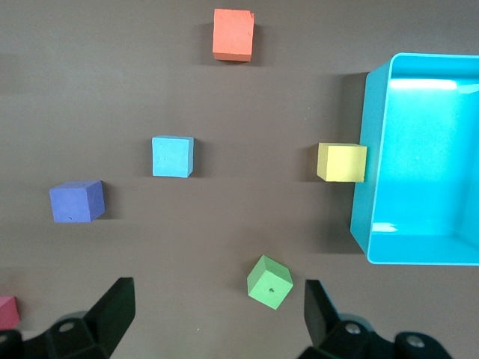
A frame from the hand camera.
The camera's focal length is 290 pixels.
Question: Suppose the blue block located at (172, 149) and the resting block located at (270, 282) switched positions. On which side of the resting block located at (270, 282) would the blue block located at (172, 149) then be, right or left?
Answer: right

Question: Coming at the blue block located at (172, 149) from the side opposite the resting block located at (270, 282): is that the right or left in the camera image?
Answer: left

